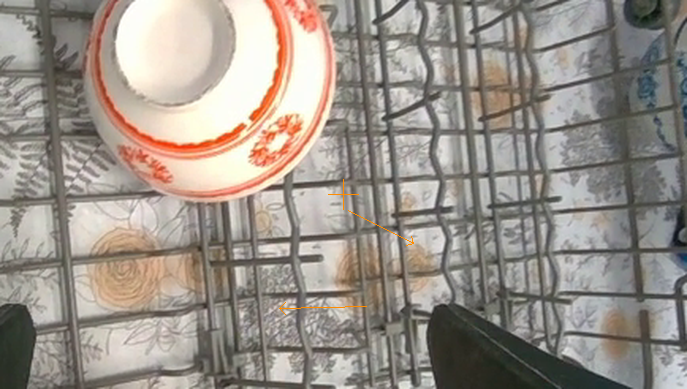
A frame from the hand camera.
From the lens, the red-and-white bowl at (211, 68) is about 9.8 in away.
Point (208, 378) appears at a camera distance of 13.3 in.
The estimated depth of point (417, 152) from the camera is 17.4 in.
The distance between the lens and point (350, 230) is 15.9 in.
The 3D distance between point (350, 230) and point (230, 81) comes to 6.6 in.
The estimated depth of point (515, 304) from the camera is 18.9 in.
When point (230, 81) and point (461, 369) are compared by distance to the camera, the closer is point (461, 369).
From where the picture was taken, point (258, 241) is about 14.1 in away.
